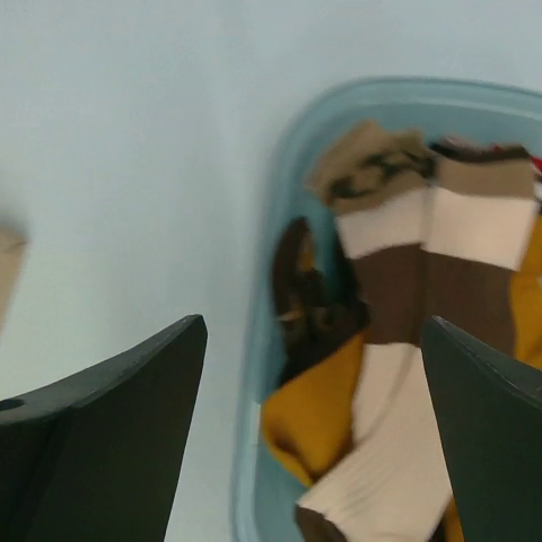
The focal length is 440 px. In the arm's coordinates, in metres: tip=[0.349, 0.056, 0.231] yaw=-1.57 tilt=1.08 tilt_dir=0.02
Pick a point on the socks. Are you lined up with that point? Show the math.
Socks: pixel (424, 282)
Going straight down, the gripper lands at: (322, 341)
Gap right in the image ~ 0.064 m
Gap up in the image ~ 0.035 m
Image right, in the arm's axes = (cos(yaw), sin(yaw)) = (cos(-1.57), sin(-1.57)) = (0.001, -1.000)
Image up, in the arm's axes = (-sin(yaw), cos(yaw)) = (1.000, 0.001)
Move = gap right * image right + gap up * image up = 0.064 * (0.001, -1.000) + 0.035 * (1.000, 0.001) = (0.035, -0.064) m
Target = tip + move = (0.349, 0.056) + (0.035, -0.064) = (0.384, -0.008) m
Distance to move = sqrt(0.035**2 + (-0.064)**2) = 0.073 m
Lined up (within 0.02 m)? 0.073 >= 0.02, so no
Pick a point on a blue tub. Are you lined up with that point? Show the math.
Blue tub: pixel (288, 147)
Going straight down, the gripper lands at: (322, 341)
Gap right in the image ~ -0.023 m
Gap up in the image ~ 0.132 m
Image right, in the arm's axes = (cos(yaw), sin(yaw)) = (cos(-1.57), sin(-1.57)) = (0.001, -1.000)
Image up, in the arm's axes = (-sin(yaw), cos(yaw)) = (1.000, 0.001)
Move = gap right * image right + gap up * image up = -0.023 * (0.001, -1.000) + 0.132 * (1.000, 0.001) = (0.132, 0.023) m
Target = tip + move = (0.349, 0.056) + (0.132, 0.023) = (0.481, 0.079) m
Distance to move = sqrt(0.132**2 + 0.023**2) = 0.134 m
Lined up (within 0.02 m)? 0.134 >= 0.02, so no
